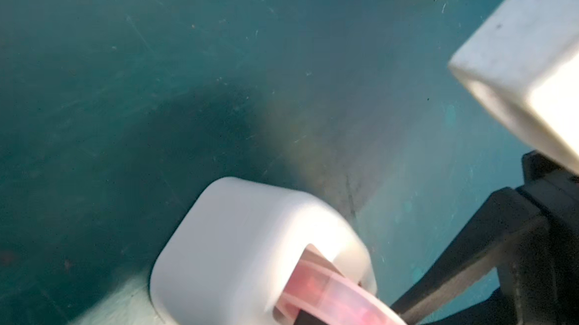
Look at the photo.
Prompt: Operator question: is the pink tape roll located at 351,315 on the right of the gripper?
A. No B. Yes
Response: B

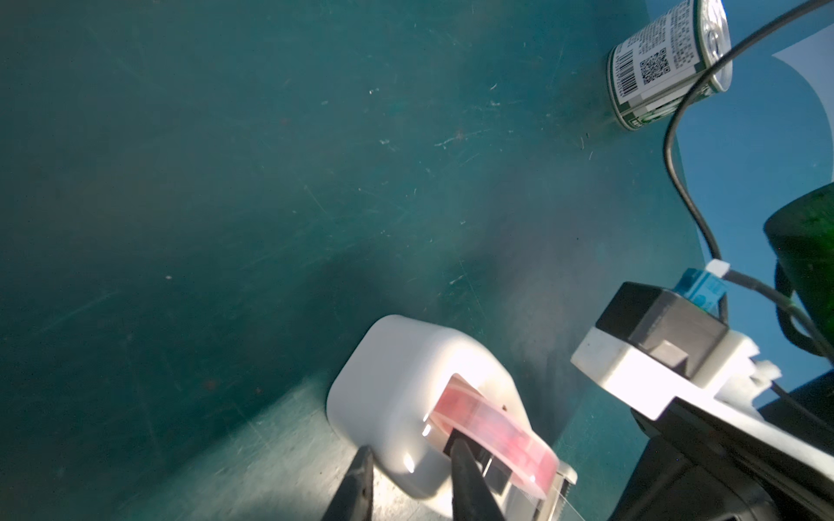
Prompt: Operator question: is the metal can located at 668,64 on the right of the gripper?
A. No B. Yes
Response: B

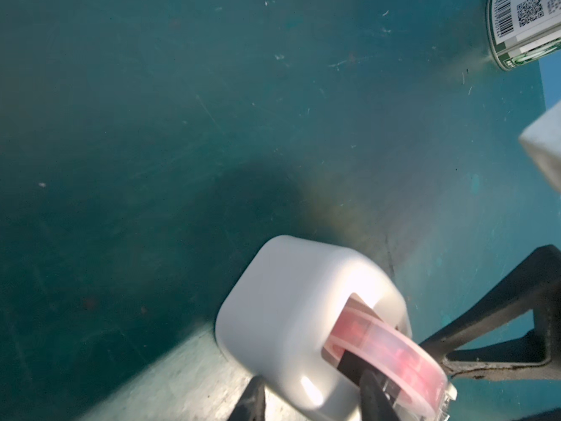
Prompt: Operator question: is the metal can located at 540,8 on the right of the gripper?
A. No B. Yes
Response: B

